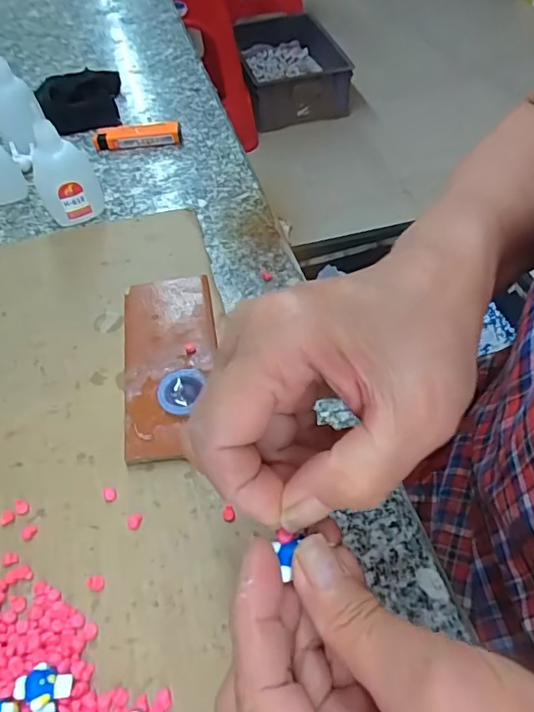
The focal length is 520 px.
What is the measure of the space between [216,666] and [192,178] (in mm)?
371

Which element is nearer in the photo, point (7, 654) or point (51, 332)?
point (7, 654)

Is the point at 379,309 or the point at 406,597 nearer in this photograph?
the point at 379,309

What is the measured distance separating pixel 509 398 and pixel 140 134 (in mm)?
408

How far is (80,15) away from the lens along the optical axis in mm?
690

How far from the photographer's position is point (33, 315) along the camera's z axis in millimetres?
360

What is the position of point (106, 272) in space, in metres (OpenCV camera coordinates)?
(-0.118, -0.061, 0.381)

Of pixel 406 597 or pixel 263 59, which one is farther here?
pixel 263 59

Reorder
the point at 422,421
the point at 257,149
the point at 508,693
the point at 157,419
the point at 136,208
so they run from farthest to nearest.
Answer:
the point at 257,149, the point at 136,208, the point at 157,419, the point at 422,421, the point at 508,693

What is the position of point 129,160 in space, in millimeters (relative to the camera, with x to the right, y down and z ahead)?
(-126, -179, 476)

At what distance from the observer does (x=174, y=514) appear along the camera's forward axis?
10.64 inches

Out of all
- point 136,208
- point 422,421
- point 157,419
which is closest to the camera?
point 422,421

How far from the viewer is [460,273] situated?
180 millimetres

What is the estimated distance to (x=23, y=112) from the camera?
1.516 feet

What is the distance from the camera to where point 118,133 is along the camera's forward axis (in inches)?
19.02

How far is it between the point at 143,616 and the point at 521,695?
0.559 ft

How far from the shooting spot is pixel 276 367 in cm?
15.3

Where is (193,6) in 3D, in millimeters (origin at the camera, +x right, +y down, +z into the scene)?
(-203, -960, 1426)

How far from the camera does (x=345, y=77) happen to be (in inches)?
72.76

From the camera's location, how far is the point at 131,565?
25.6 centimetres

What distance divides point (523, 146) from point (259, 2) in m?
2.421

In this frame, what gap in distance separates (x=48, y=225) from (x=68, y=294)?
0.307 feet

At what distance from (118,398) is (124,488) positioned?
2.33 inches
